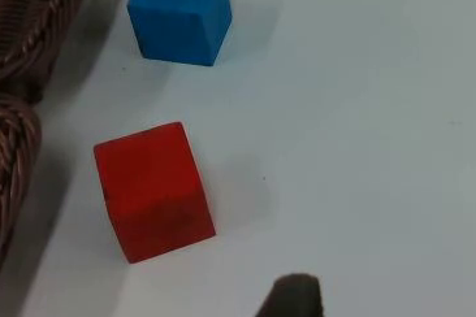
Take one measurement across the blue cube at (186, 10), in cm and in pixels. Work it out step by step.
Real span ≈ 7.2 cm
Edges: (127, 4), (231, 16)
Span in the image = √((231 − 127)² + (16 − 4)²) = 105 px
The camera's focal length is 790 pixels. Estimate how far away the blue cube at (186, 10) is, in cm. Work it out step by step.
Depth = focal length × real span / span in the image = 790 × 7.2 / 105 = 54.2 cm
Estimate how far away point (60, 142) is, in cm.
48.4
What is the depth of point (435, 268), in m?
0.424
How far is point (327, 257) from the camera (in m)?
0.429
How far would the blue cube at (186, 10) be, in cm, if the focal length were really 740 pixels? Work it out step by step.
Depth = focal length × real span / span in the image = 740 × 7.2 / 105 = 50.7 cm
